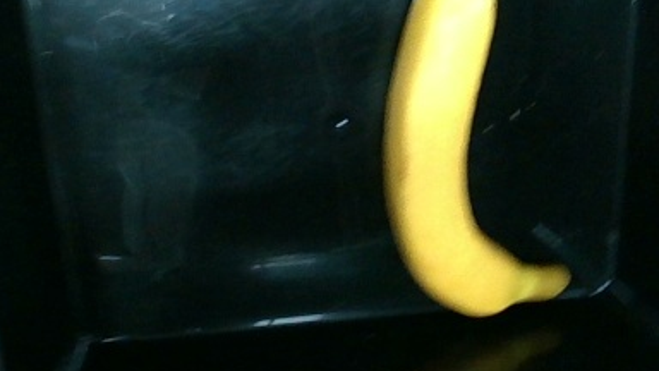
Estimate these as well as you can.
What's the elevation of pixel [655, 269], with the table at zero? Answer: 1.2 inches.
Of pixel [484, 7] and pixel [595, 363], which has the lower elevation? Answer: Pixel [484, 7].
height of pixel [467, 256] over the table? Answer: 1.4 inches.
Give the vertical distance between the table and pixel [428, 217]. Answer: 1.6 inches.
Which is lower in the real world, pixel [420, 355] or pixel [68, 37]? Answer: Pixel [68, 37].
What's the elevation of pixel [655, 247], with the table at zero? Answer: 1.2 inches.
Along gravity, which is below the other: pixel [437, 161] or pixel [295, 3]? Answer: Pixel [295, 3].
